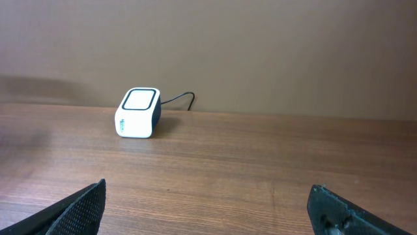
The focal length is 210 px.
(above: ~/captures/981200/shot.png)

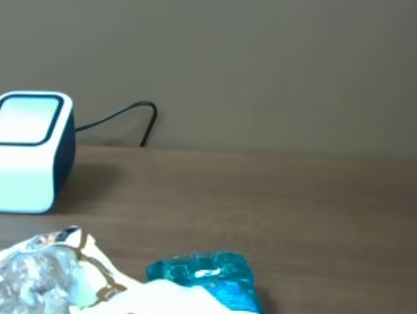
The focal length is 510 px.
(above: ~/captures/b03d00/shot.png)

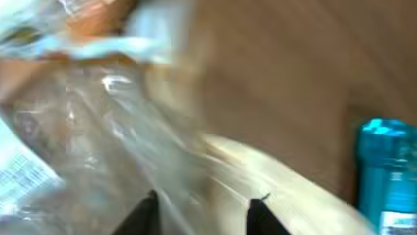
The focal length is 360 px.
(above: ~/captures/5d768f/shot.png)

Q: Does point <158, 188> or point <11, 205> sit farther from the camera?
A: Looks like point <158, 188>.
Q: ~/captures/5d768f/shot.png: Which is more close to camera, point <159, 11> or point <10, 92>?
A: The nearer one is point <10, 92>.
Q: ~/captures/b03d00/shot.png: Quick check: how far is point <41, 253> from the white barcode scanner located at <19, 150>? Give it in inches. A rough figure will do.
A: Around 5 inches.
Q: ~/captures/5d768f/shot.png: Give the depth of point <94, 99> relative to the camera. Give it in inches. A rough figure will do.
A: Looks like 6 inches.
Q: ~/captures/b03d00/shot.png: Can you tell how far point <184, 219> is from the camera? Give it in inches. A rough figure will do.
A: That's 19 inches.
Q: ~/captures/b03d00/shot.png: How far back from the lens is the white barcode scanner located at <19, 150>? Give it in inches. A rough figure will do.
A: The depth is 19 inches.
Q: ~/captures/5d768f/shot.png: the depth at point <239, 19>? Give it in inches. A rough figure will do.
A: I'd say 9 inches.
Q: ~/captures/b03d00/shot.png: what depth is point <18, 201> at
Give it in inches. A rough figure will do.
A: It's roughly 19 inches from the lens.
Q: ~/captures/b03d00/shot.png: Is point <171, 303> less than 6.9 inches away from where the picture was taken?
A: no
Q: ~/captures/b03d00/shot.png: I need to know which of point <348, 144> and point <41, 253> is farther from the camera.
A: The farther one is point <348, 144>.
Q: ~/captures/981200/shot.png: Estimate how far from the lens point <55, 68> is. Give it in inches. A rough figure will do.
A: Maybe 25 inches.
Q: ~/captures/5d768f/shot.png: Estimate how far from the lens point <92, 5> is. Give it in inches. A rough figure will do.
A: Somewhere near 6 inches.
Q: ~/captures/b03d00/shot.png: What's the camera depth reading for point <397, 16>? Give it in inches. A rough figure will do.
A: Estimated at 22 inches.
